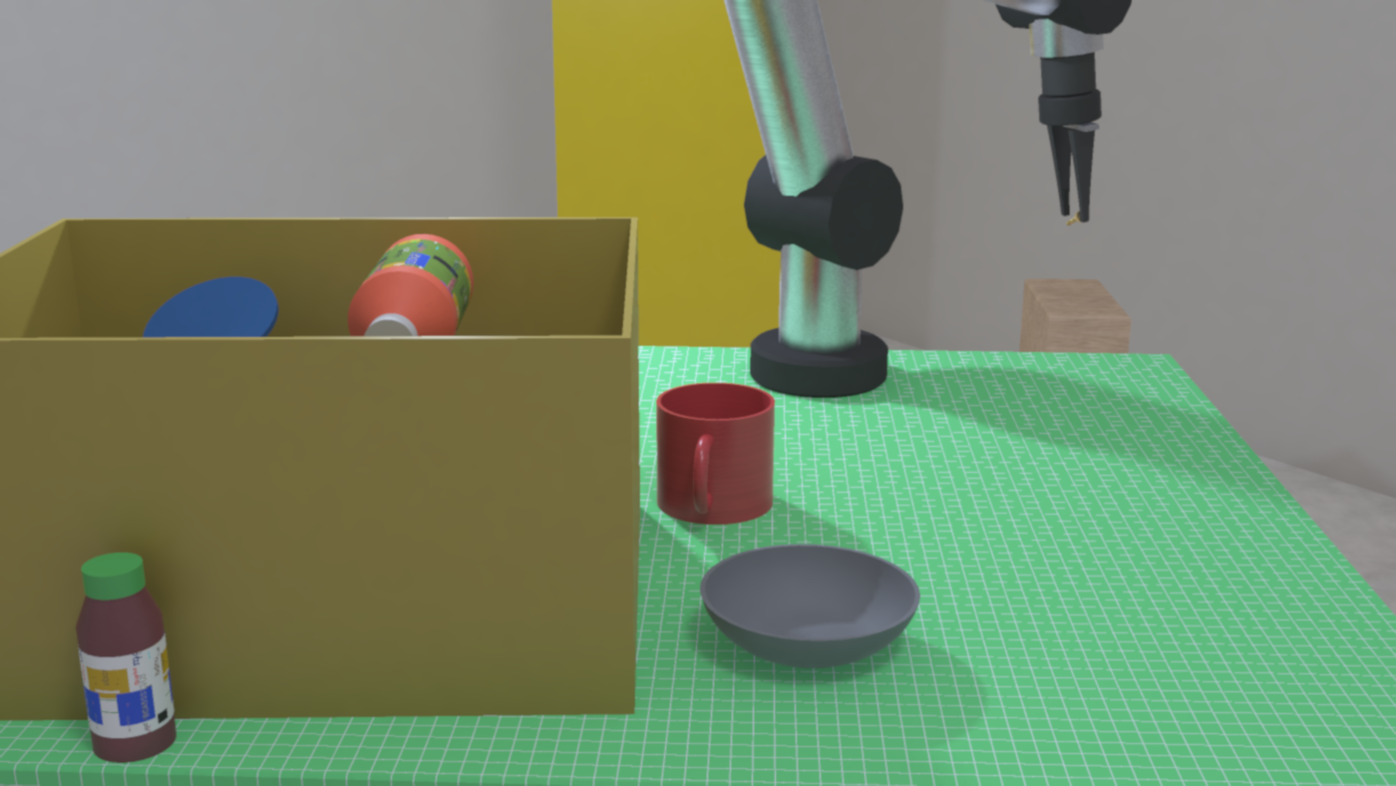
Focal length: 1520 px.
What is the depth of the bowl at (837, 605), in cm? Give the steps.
Real span: about 12.9 cm
Edges: (705, 605), (917, 605)
Span in pixels = 917 - 705 = 212 px
Distance from the camera = focal length * real span / span in pixels = 1520 * 12.9 / 212 = 92.5 cm
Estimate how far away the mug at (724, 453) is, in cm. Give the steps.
Real span: about 8.5 cm
Edges: (656, 453), (773, 453)
Span in pixels = 773 - 656 = 117 px
Distance from the camera = focal length * real span / span in pixels = 1520 * 8.5 / 117 = 110.4 cm
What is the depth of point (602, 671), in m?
0.844
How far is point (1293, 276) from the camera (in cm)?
313.7
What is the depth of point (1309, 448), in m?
3.184
